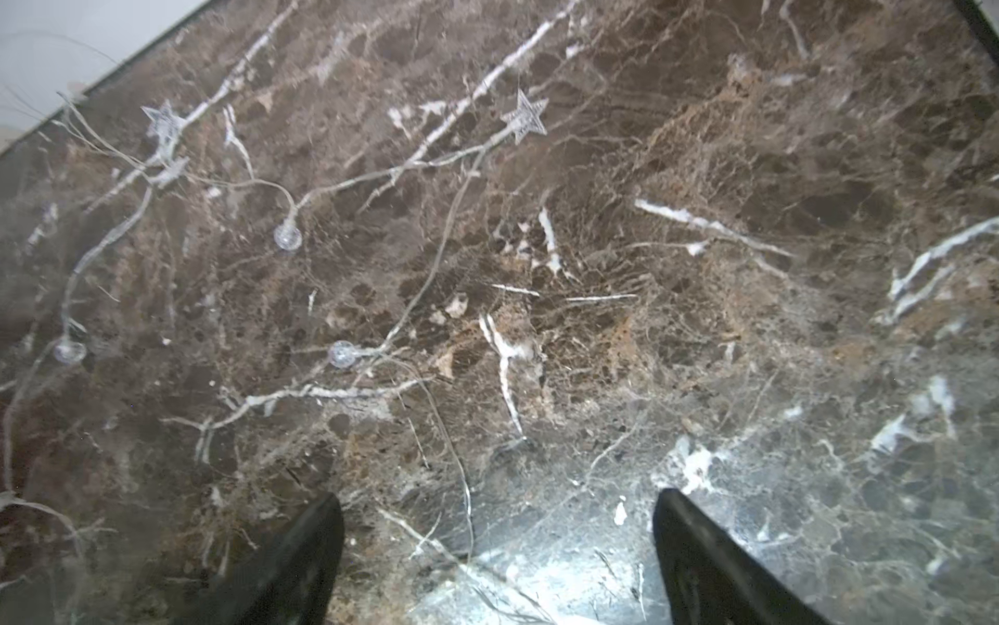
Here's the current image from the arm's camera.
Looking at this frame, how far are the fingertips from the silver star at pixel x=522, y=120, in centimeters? 21.1 cm
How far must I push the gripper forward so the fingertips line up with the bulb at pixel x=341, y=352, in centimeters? 14.1 cm
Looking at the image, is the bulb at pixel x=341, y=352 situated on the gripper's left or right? Left
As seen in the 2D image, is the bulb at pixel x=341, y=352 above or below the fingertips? Above
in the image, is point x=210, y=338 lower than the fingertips No
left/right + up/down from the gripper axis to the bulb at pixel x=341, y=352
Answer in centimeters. 11.0 cm left / 4.4 cm down
